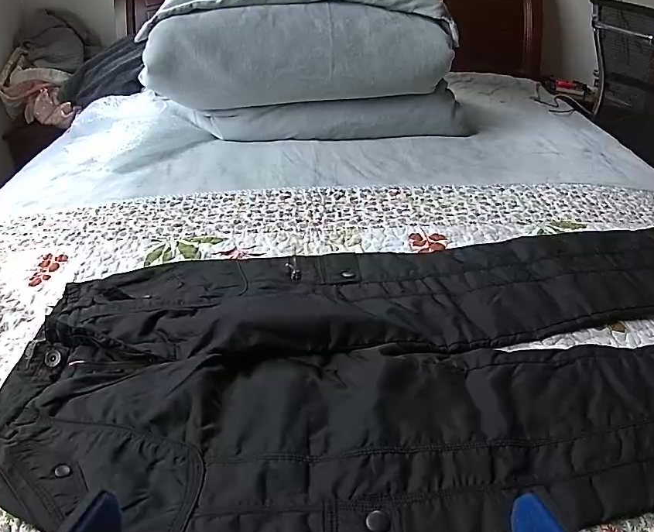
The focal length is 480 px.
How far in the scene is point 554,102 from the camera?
1.566 meters

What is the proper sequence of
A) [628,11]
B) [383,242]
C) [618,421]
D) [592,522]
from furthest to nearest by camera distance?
[628,11]
[383,242]
[618,421]
[592,522]

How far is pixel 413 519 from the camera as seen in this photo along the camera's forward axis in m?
0.317

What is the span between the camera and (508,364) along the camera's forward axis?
45.4cm

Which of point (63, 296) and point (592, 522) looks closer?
point (592, 522)

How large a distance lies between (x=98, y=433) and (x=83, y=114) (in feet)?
3.893

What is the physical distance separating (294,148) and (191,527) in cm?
91.8

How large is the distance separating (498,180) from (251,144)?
576 millimetres

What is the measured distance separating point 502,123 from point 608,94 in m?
0.707

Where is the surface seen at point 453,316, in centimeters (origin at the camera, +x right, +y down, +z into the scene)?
(14.5, 5.5, 53.3)

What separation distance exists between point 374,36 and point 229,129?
0.416 metres

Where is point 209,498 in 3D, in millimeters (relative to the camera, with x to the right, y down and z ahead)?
(-94, 179, 333)

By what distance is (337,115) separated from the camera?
1095 mm

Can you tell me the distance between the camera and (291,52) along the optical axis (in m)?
0.992

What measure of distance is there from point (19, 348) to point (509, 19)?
2.178 metres

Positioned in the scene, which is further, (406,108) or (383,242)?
(406,108)

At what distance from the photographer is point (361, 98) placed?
1086 millimetres

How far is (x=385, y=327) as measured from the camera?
493mm

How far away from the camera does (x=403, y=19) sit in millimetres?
1029

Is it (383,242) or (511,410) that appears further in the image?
(383,242)

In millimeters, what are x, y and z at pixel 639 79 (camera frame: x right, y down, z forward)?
(1052, -705, 1295)

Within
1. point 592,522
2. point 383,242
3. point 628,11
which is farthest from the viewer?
point 628,11

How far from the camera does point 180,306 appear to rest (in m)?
0.535
